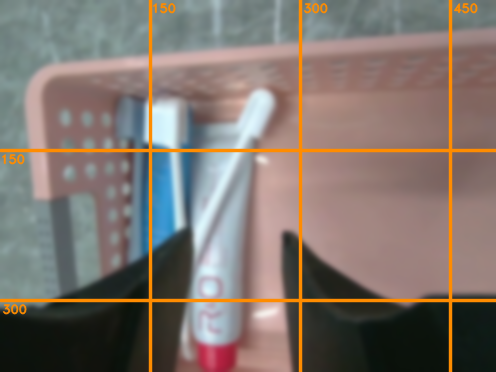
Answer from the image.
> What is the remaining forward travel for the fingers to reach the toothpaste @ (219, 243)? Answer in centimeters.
~3.5 cm
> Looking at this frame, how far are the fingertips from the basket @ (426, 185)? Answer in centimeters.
~12.8 cm
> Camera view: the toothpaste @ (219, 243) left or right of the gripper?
left
